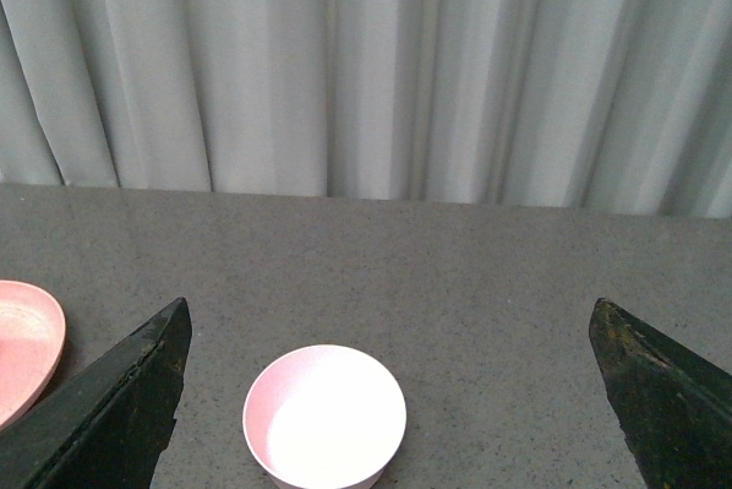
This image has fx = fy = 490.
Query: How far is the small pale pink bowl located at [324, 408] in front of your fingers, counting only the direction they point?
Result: 19.4 cm
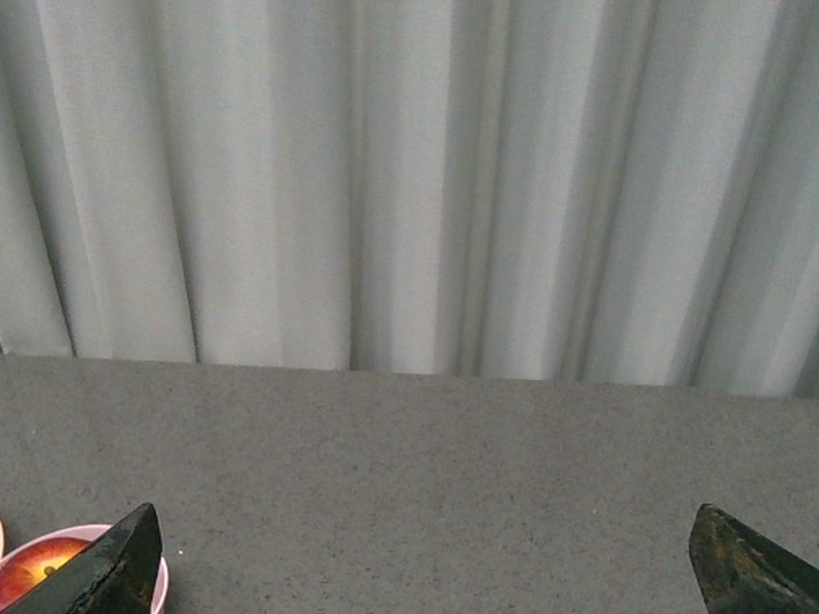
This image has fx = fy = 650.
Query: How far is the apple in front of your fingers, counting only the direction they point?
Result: 20.1 cm
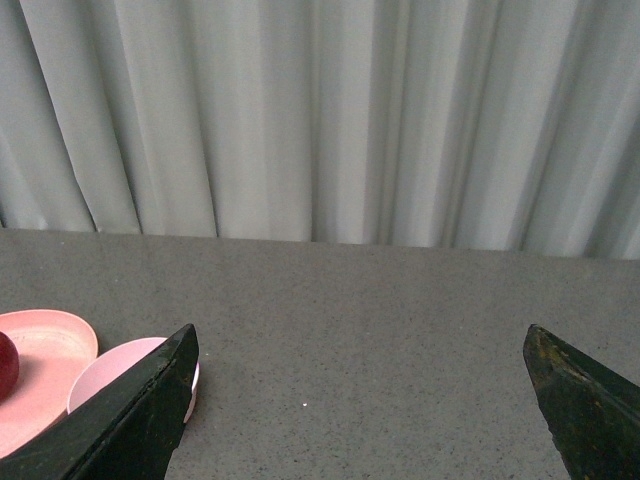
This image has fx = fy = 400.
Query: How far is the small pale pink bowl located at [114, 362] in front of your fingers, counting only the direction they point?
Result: 22.7 cm
